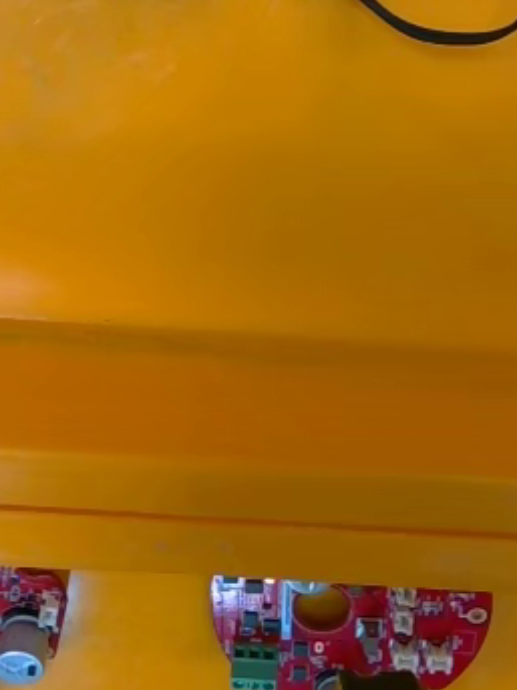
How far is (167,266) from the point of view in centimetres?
22.4

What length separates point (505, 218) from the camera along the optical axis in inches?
9.20

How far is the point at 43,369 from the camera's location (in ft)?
0.672

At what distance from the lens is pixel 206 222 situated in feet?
0.725

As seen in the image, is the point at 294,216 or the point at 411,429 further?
the point at 294,216

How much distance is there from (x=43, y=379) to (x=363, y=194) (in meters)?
0.102

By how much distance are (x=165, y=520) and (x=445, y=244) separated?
11.4 centimetres

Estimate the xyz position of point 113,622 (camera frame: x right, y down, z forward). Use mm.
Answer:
(-50, 95, 269)

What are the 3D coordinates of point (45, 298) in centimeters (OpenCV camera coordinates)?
(-6.1, -1.3, 22.2)

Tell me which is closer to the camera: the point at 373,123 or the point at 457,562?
the point at 457,562

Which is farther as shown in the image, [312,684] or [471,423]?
[312,684]

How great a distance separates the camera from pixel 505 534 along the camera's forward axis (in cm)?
19.6

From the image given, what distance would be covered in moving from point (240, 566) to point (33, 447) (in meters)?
0.057

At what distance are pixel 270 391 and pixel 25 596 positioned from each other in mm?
109

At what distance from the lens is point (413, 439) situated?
19.9cm

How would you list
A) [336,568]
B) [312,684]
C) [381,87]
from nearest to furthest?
1. [336,568]
2. [381,87]
3. [312,684]

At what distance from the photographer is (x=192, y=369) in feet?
0.713

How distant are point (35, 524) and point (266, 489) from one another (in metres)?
0.053

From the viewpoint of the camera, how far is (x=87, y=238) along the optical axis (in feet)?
0.714

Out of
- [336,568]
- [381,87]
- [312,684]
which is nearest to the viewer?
[336,568]

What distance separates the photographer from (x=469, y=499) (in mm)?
190

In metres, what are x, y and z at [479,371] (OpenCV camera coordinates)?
(0.064, 0.008, 0.243)

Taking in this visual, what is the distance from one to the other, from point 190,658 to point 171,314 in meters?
0.130
